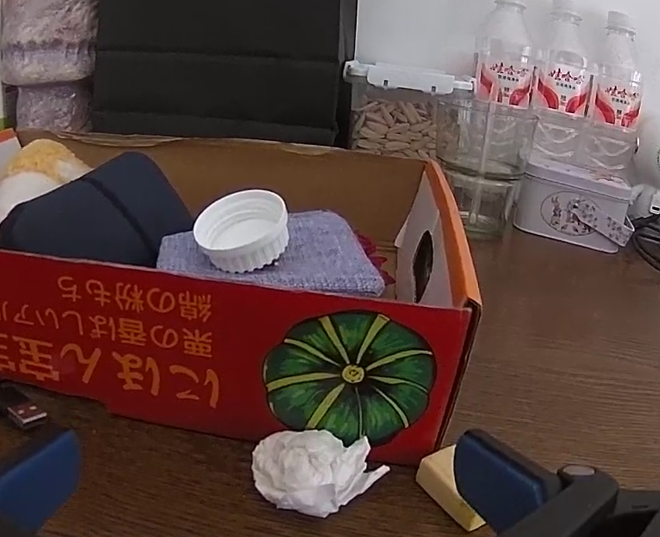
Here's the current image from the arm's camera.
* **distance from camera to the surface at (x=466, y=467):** 123 mm
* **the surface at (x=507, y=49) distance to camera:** 527 mm
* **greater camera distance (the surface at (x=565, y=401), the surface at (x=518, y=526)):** The surface at (x=565, y=401)
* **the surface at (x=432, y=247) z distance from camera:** 293 mm
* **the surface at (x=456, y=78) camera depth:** 498 mm
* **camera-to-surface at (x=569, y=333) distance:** 333 mm
